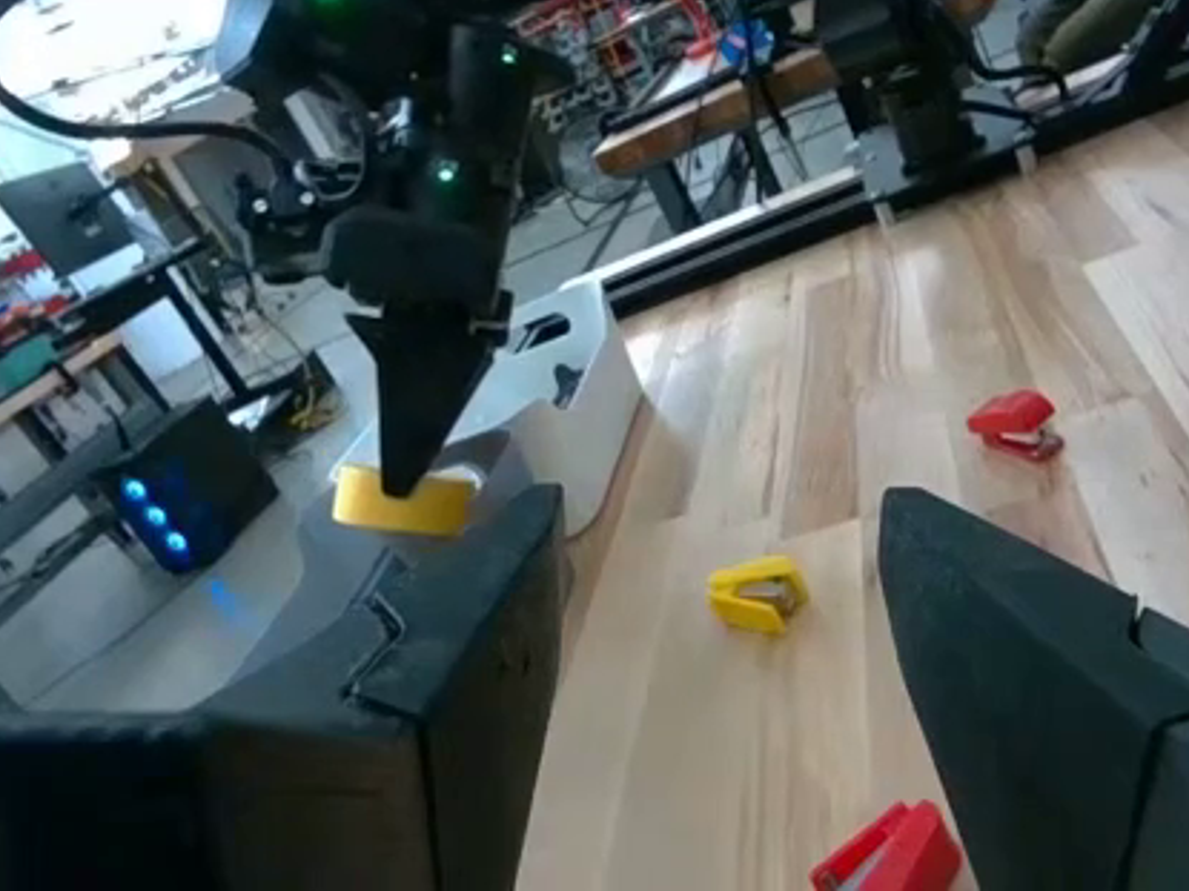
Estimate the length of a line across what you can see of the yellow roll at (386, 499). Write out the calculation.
Real span: about 5.8 cm
Opposite edges: (337, 494), (468, 509)
Apparent span = sqrt((468 - 337)^2 + (509 - 494)^2) = 132 px
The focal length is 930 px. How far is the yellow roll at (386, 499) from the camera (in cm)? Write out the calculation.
Depth = focal length * real span / apparent span = 930 * 5.8 / 132 = 40.9 cm
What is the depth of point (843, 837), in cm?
28.2
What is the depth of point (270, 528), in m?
3.416
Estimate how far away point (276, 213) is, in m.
0.382
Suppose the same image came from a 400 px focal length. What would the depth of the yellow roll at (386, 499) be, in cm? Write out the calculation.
Depth = focal length * real span / apparent span = 400 * 5.8 / 132 = 17.6 cm
